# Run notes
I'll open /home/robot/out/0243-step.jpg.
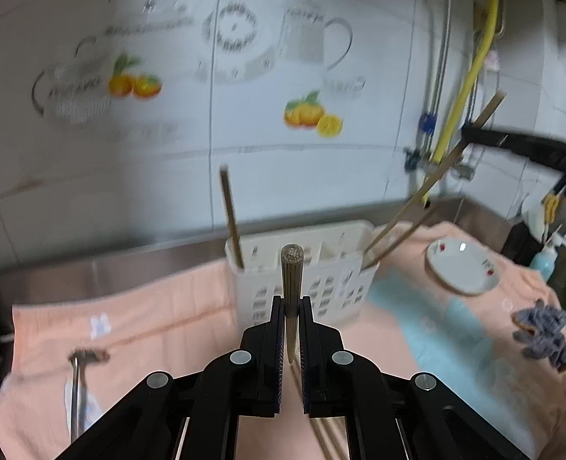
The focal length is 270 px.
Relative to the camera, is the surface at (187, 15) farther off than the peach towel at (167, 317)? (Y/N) N
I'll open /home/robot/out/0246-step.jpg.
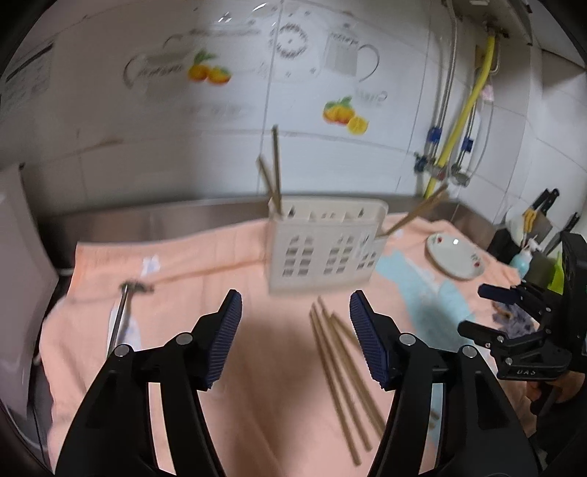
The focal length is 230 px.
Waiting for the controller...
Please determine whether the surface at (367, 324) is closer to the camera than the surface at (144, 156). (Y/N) Y
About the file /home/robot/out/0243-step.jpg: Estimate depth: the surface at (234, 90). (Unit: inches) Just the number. 11.7
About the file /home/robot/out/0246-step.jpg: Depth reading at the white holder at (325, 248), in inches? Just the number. 12.2
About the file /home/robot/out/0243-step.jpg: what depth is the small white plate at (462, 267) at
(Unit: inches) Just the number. 19.7
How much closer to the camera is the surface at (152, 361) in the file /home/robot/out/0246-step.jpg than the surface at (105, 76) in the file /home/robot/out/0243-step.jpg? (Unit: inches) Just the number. 6.2
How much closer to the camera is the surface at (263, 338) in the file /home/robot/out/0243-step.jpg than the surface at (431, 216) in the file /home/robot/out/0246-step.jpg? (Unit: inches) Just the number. 18.8
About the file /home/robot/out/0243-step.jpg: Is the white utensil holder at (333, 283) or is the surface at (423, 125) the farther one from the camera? surface at (423, 125)
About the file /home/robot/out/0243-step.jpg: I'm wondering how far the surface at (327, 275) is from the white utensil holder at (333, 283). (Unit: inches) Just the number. 0.8
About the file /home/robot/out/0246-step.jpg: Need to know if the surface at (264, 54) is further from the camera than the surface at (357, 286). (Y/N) N
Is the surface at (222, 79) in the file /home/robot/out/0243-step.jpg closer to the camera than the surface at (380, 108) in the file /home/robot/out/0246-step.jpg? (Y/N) Y
